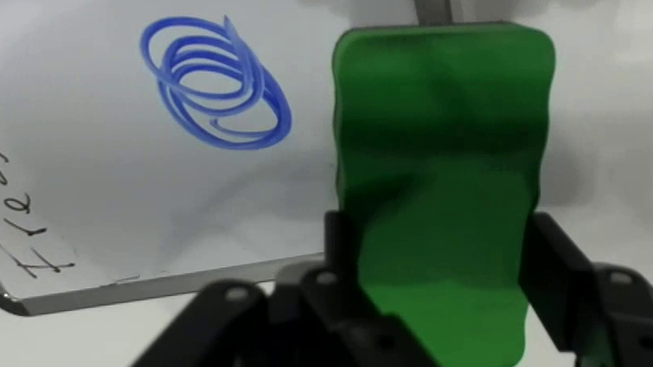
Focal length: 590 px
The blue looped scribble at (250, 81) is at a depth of 0.264 m.
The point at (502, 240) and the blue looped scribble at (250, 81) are 0.145 m apart.
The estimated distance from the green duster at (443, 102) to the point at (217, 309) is 0.077 m.
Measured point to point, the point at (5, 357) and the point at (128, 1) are 0.253 m apart.
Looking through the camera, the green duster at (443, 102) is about 0.149 m away.
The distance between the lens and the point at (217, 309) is 0.112 m.
